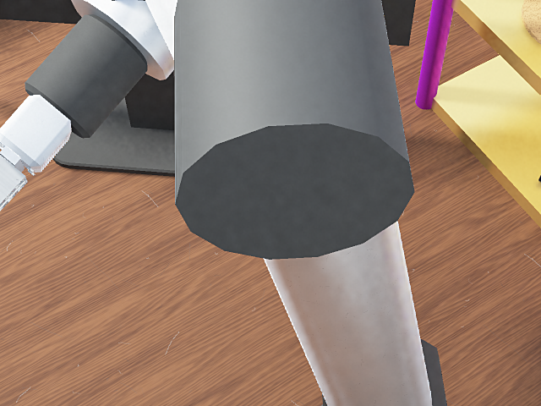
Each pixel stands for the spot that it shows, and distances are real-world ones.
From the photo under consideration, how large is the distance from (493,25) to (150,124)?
371mm

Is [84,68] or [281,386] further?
[281,386]

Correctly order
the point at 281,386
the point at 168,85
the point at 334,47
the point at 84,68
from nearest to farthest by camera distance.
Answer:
the point at 334,47, the point at 84,68, the point at 281,386, the point at 168,85

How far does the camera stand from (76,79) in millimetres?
575

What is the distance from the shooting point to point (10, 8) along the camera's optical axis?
37.31 inches

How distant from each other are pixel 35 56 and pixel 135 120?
172 millimetres

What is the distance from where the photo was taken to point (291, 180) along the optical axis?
1.274 feet

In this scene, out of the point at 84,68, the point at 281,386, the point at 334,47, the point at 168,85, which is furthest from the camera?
the point at 168,85

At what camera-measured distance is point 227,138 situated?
0.365 metres

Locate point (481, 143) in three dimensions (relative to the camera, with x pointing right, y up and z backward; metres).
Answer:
(0.221, 0.062, -1.014)

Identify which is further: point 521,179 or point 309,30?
point 521,179

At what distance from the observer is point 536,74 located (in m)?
0.864

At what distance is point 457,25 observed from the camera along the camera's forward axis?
1133mm

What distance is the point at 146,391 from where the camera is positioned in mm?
883

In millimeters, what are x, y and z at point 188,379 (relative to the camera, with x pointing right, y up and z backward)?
(-76, -162, -889)

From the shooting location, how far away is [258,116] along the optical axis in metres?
0.363

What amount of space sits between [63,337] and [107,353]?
0.046m

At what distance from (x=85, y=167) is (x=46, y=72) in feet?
1.460

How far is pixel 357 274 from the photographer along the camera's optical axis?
0.491m

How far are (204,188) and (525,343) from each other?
595 mm

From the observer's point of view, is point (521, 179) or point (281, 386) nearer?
point (281, 386)

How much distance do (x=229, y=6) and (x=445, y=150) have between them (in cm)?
66.2

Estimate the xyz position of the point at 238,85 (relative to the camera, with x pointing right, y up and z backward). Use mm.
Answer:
(-12, 46, -376)
